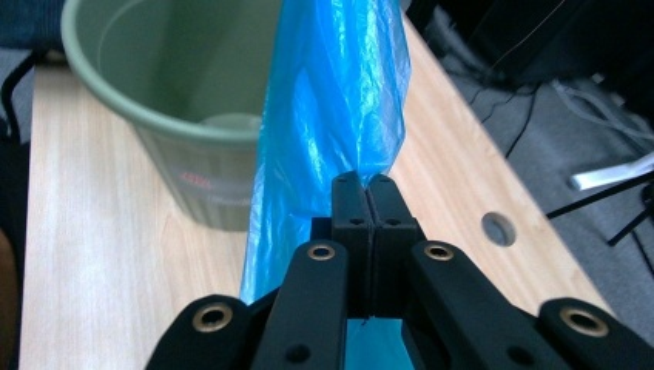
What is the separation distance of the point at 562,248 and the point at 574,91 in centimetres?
172.3

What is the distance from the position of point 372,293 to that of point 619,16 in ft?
6.412

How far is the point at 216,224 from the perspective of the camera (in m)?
0.343

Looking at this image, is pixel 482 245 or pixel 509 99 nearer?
pixel 482 245

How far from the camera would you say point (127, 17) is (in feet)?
0.821

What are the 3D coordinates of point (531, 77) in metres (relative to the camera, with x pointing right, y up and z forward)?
(0.963, 0.501, 1.564)

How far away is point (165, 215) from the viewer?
14.09 inches

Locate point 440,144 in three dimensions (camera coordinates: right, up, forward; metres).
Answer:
(0.170, 0.060, 0.501)

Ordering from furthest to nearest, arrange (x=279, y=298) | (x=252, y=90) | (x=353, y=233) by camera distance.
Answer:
(x=252, y=90)
(x=353, y=233)
(x=279, y=298)

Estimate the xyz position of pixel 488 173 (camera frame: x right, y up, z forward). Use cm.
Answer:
(23.8, 1.6, 49.1)

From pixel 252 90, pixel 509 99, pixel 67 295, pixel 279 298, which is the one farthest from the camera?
pixel 509 99

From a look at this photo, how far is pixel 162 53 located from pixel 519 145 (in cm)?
152.1

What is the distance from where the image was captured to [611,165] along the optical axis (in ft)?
4.968

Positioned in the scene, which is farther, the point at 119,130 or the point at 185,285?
the point at 119,130

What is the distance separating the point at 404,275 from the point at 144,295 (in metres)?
0.312

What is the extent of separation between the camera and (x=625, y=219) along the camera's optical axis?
1.353 m

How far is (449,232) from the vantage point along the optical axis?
0.424 meters

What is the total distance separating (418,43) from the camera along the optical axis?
62.5 cm

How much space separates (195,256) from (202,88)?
0.181 m

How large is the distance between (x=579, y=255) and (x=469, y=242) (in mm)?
1097

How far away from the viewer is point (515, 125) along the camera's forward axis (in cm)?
152.1

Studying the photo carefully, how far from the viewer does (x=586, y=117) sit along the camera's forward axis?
1.666 meters

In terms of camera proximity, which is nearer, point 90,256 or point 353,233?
point 353,233
